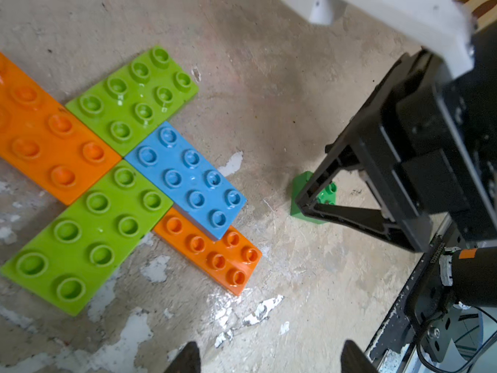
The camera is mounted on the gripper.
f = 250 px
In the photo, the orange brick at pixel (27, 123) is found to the left of the gripper.
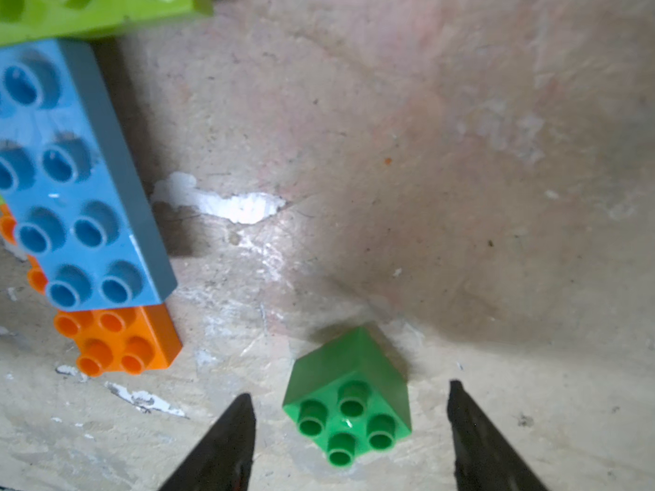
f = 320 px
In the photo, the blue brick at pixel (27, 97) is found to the left of the gripper.
